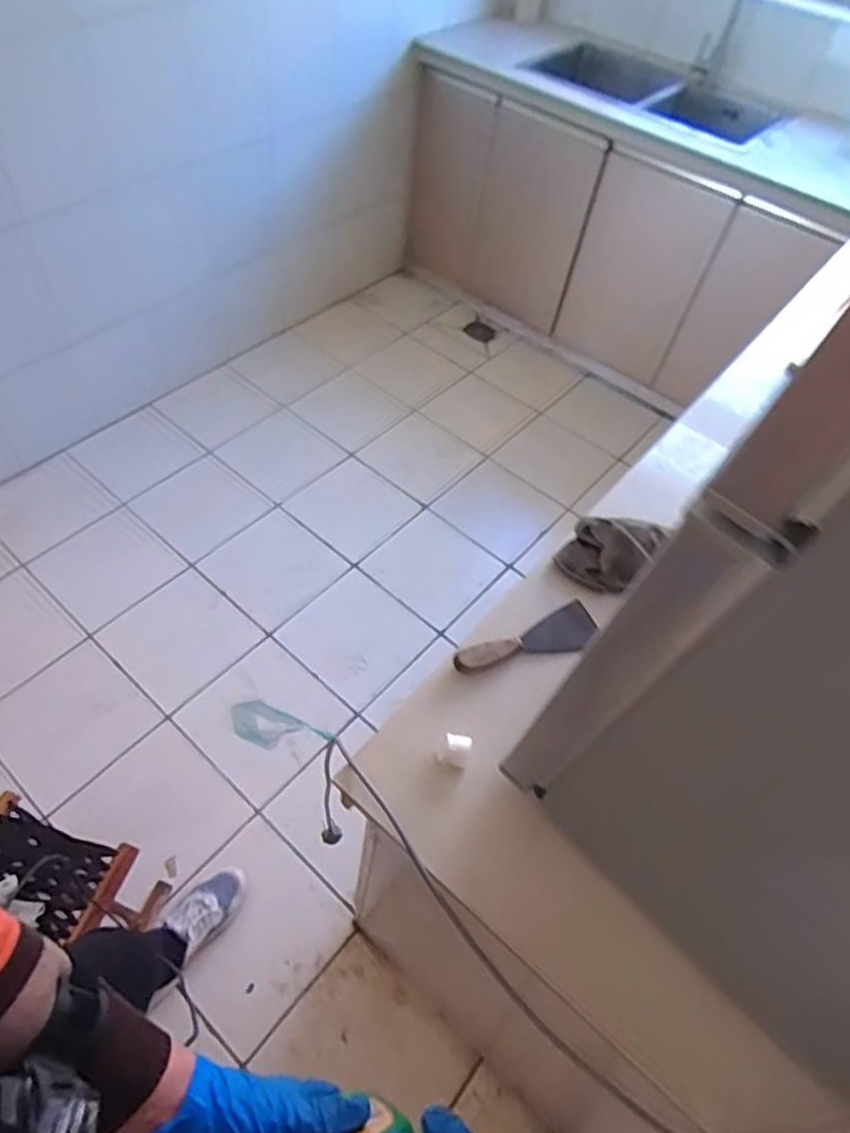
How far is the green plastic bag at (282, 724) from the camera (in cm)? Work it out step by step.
Opposite edges: (239, 702), (326, 743)
True span ≈ 10.4 cm
Span in the image = √((326 - 239)² + (743 - 702)²) = 96 px
Focal length ≈ 660 px
Depth = focal length · true span / span in the image = 660 · 10.4 / 96 = 71.5 cm
